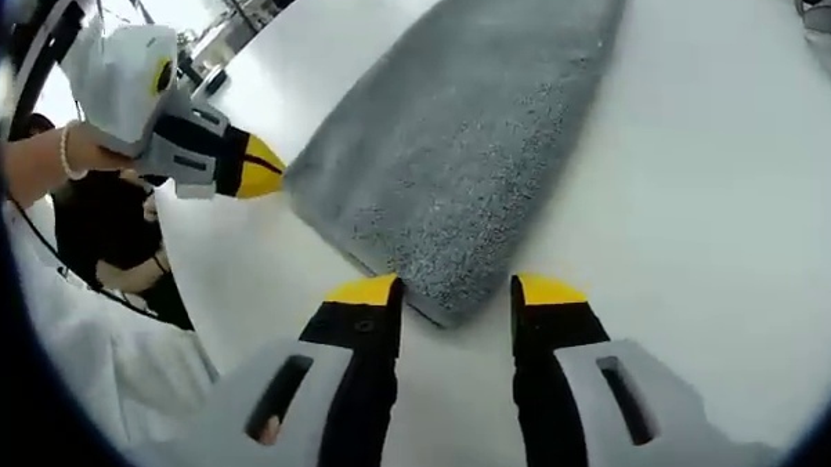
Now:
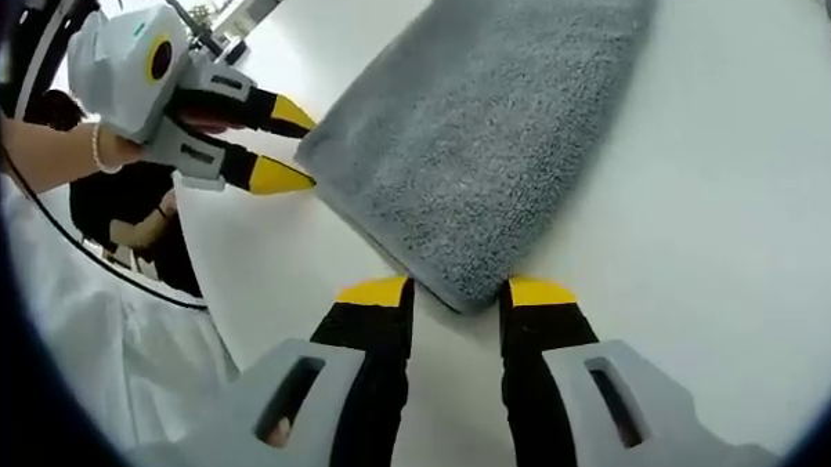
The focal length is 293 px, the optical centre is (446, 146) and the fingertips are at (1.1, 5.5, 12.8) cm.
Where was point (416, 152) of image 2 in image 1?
[392, 176]
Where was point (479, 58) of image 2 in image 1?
[450, 84]
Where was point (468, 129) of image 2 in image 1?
[439, 152]
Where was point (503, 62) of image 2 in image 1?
[474, 88]
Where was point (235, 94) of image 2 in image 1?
[213, 128]
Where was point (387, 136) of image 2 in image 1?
[365, 161]
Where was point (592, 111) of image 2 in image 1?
[557, 130]
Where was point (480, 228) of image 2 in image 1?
[455, 249]
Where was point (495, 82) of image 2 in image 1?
[465, 106]
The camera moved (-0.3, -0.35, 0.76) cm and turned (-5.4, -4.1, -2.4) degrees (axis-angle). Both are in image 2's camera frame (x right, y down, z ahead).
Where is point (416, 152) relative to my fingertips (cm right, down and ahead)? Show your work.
In image 1: (392, 176)
Lens distortion: small
Without the rotation = (392, 176) rotated by (5.4, 4.1, 2.4) degrees = (413, 146)
Shift in y = 146 − 152 = -6 px, too small to triangulate
Depth ≈ 15.9 cm
Right of the camera = (x − centre x) × depth ÷ focal length = (416 − 446) × 15.9 ÷ 293 = -1.6 cm
Down from the camera = (y − centre y) × depth ÷ focal length = (152 − 146) × 15.9 ÷ 293 = 0.3 cm
From the fingertips = (right, down, depth) − fingertips = (-1.6, 0.3, 15.9) − (1.1, 5.5, 12.8) = (-2.7, -5.2, 3.1) cm
Is that point where the fingertips would close? no
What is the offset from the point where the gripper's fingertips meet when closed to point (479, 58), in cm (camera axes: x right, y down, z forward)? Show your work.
In image 1: (450, 84)
Lens distortion: small
Without the rotation = (450, 84) rotated by (5.4, 4.1, 2.4) degrees = (475, 55)
Shift in x = 475 − 479 = -4 px, too small to triangulate
Depth ≈ 18.2 cm
Right of the camera ≈ 2.1 cm
Down from the camera ≈ -5.7 cm
From the fingertips = (right, down, depth) − fingertips = (2.1, -5.7, 18.2) − (1.1, 5.5, 12.8) = (1.0, -11.2, 5.4) cm
Is that point where the fingertips would close? no
